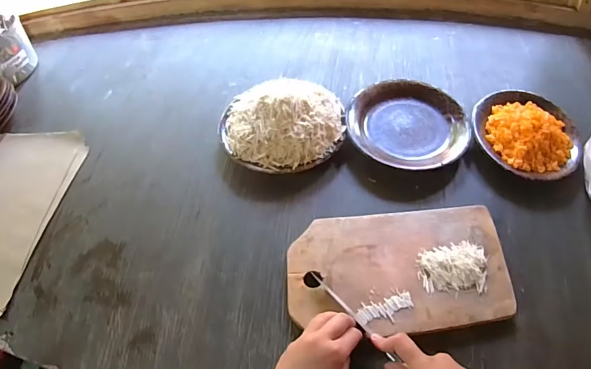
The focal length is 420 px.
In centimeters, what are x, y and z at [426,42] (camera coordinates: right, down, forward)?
(26.1, -27.9, 76.9)

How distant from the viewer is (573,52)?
73.2 centimetres

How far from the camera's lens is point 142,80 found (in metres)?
0.775

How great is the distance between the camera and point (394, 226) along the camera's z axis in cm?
51.2

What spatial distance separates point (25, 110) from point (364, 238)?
2.536 feet

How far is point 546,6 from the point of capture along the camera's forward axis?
0.758m

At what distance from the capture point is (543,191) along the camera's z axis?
1.743 ft

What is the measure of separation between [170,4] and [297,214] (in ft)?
2.163

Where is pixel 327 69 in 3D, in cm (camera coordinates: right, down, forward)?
(5.8, -20.7, 73.2)

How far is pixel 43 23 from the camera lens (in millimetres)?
962

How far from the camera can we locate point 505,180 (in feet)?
1.818

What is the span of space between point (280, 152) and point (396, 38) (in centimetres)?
39.6

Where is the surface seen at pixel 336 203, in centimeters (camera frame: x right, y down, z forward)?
(5.5, 2.6, 56.5)

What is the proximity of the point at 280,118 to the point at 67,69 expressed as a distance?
24.00 inches

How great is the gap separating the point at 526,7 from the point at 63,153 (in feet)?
3.283

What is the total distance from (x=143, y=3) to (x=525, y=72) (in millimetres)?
878

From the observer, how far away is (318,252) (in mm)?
499

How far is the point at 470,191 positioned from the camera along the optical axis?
556 mm
